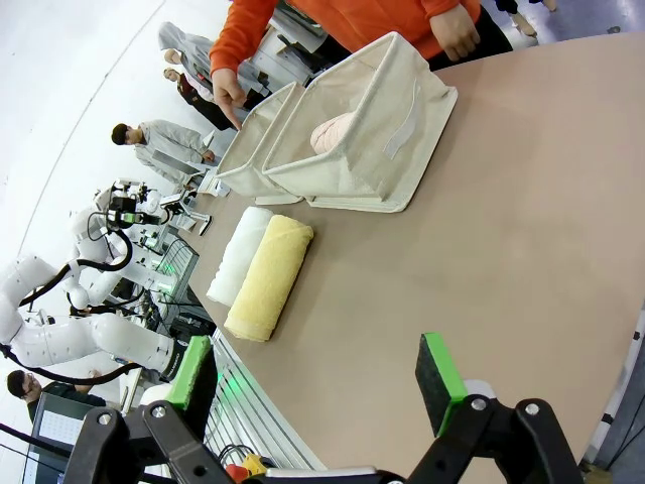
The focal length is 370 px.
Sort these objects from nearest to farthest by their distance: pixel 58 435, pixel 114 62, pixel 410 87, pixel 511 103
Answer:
pixel 511 103 → pixel 410 87 → pixel 58 435 → pixel 114 62

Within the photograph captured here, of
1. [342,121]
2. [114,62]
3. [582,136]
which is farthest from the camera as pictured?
[114,62]

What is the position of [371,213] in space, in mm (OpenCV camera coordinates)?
(70, -52, 527)

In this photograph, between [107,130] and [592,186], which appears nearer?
[592,186]

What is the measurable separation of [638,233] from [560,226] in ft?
0.256

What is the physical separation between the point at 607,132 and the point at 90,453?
43.1cm

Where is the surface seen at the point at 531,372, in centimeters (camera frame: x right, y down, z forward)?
(16.9, 10.0, 25.3)

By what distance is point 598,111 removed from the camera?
285mm

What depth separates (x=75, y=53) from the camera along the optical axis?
3.847 meters

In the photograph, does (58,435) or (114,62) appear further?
(114,62)

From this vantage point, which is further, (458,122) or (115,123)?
(115,123)

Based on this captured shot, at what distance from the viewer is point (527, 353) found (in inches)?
10.40

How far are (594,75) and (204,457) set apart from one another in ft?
1.550

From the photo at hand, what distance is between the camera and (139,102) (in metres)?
4.561

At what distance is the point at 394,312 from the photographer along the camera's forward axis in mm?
406

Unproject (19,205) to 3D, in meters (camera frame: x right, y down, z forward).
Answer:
(-4.201, -0.611, 3.801)

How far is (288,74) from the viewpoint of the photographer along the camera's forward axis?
3871 mm

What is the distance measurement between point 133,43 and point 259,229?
5.435 meters

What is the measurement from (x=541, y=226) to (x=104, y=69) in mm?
5740

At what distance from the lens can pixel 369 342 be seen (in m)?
0.415

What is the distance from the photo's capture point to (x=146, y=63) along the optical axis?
14.799 feet

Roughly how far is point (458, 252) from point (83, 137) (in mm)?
5404

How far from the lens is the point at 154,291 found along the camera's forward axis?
2.031 metres
